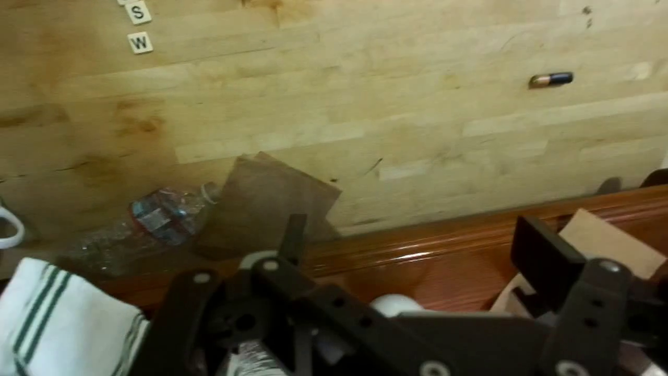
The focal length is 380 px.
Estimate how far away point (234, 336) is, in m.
0.111
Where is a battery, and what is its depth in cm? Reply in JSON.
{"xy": [552, 79], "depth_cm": 48.6}
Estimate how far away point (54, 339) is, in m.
0.366
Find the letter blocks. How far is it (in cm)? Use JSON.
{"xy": [140, 43], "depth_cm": 39.4}
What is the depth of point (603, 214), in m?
0.475
